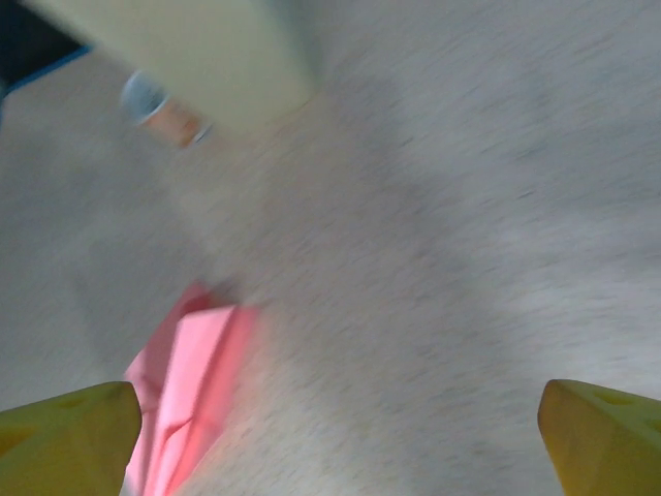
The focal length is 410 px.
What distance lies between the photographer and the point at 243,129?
0.403 m

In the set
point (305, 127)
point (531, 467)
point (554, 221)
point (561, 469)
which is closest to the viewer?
point (561, 469)

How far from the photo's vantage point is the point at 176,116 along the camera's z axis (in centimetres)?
40.3

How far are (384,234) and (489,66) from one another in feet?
0.507

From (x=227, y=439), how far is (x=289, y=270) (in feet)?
0.495

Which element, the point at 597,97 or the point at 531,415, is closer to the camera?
the point at 531,415

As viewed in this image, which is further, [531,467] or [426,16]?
[426,16]

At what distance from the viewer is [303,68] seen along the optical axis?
35.7cm

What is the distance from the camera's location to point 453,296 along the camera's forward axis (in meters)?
0.285

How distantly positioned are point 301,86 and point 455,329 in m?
0.249

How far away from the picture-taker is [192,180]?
0.433 metres

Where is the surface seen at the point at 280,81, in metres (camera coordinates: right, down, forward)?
(-0.045, -0.149, 0.351)

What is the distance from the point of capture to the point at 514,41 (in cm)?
31.0

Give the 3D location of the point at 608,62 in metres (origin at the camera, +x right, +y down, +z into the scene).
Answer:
(0.191, -0.131, 0.277)

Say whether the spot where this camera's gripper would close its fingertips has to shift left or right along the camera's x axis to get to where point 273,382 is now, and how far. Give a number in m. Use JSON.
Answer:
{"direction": "left", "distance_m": 0.050}

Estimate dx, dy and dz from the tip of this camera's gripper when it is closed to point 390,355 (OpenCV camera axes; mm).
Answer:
(41, 41, 201)

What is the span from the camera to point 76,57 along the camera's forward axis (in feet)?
2.078

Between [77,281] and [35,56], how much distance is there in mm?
461

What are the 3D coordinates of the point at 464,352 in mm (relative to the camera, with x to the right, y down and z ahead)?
(89, 68, 272)

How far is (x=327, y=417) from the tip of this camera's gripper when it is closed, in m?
0.229

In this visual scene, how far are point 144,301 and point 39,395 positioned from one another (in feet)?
0.603

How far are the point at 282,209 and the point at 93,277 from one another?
0.262 meters

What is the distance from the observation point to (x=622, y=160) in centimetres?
25.8

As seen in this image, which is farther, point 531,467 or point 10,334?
point 10,334

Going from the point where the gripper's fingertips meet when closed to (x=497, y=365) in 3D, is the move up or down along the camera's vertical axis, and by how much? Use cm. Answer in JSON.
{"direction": "down", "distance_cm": 3.9}

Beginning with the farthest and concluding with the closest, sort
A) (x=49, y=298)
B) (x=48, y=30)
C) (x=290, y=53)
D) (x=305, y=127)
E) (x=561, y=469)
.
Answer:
1. (x=48, y=30)
2. (x=49, y=298)
3. (x=305, y=127)
4. (x=290, y=53)
5. (x=561, y=469)

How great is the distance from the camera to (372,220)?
1.073 ft
